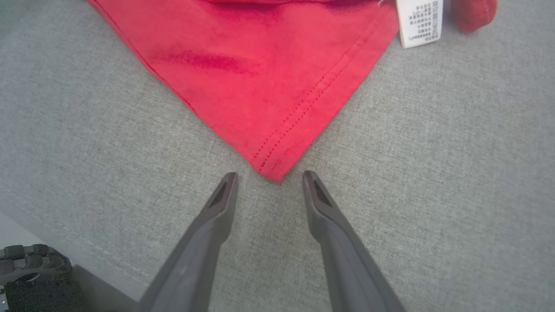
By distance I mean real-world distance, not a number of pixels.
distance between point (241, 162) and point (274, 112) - 3 centimeters
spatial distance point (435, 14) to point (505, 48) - 6 centimeters
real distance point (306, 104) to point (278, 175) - 4 centimeters
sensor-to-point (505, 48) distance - 13 centimeters
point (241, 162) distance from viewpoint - 11 centimeters
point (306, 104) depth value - 12 centimeters
